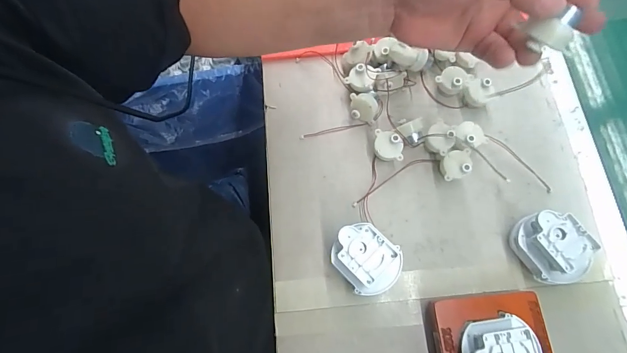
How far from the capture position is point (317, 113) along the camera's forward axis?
0.427 m

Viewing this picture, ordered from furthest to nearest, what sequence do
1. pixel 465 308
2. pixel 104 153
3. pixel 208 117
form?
pixel 208 117
pixel 465 308
pixel 104 153

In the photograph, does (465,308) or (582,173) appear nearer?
(465,308)

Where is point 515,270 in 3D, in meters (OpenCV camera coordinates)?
(0.213, 0.099, 0.365)

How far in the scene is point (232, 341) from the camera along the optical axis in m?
0.311

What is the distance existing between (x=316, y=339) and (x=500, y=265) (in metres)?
0.210

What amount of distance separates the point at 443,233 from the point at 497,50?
19.8 centimetres

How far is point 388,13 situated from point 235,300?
0.282m

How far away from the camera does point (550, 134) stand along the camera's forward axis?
0.408 metres

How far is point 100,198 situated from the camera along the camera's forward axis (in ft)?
0.703

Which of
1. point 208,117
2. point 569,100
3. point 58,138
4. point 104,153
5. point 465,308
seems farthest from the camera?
point 208,117

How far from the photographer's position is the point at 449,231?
37.9 cm

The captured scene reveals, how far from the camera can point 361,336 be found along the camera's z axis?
35.5 cm

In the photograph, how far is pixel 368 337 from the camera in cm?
35.4

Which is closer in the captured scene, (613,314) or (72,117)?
(72,117)

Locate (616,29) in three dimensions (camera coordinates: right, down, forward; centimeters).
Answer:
(40.0, -19.5, 45.6)

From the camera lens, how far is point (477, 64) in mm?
419

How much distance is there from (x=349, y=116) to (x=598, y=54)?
0.346 m

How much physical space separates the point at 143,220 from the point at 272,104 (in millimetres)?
234

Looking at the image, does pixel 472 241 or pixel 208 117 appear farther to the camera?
pixel 208 117

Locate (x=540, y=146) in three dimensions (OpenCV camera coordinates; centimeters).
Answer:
(26.6, -3.5, 40.4)

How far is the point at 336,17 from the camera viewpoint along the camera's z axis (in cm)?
28.4

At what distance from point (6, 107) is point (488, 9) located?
31.7 centimetres
